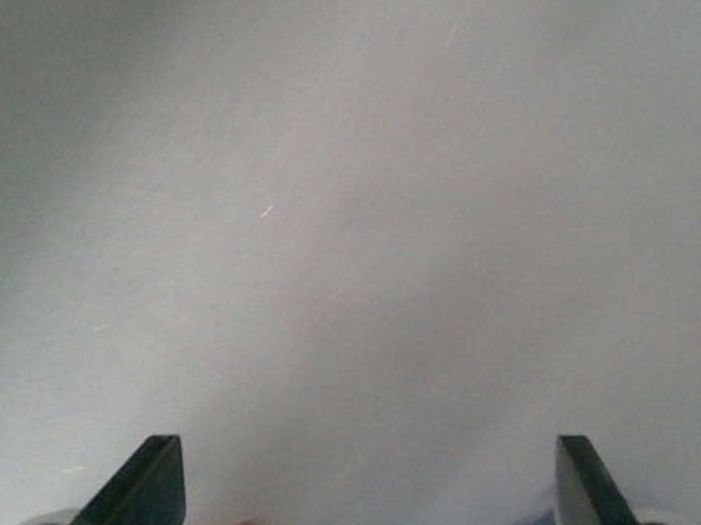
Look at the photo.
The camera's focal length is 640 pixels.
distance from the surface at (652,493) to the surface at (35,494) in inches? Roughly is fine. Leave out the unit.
19
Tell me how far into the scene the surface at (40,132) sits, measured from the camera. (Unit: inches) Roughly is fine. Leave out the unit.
16
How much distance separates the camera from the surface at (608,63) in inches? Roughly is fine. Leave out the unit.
14
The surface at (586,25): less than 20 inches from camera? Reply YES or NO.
YES.
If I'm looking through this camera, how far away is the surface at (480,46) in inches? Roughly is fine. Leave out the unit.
14
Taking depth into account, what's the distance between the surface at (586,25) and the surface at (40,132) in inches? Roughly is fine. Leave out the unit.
13
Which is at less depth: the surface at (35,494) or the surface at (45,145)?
surface at (45,145)
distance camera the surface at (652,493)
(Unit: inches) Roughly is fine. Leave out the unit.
18
